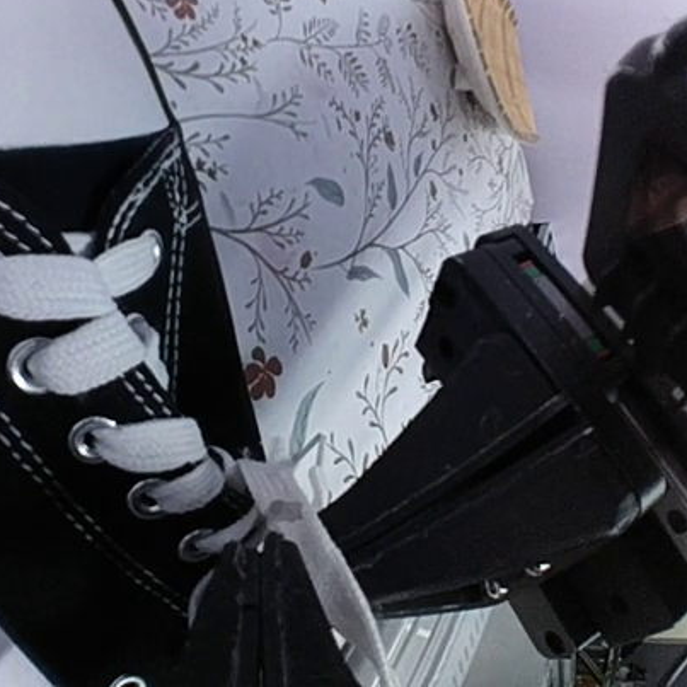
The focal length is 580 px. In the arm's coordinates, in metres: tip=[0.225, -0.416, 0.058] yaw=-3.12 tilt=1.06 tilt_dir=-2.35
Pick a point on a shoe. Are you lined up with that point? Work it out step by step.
Shoe: at (4, 273)
Spot straight below the gripper: (198, 549)
Gap right in the image: about -0.043 m
Gap up in the image: about 0.047 m
Image right, in the arm's axes = (cos(yaw), sin(yaw)) = (cos(-3.12), sin(-3.12)) = (-1.000, -0.022)
Image up, in the arm's axes = (-sin(yaw), cos(yaw)) = (0.022, -1.000)
Move = gap right * image right + gap up * image up = -0.043 * (-1.000, -0.022) + 0.047 * (0.022, -1.000) = (0.044, -0.046) m
New position = tip + move = (0.225, -0.416) + (0.044, -0.046) = (0.269, -0.462) m
Distance to move = sqrt(0.044^2 + (-0.046)^2) = 0.064 m
Lined up (within 0.02 m)? 0.064 >= 0.02, so no
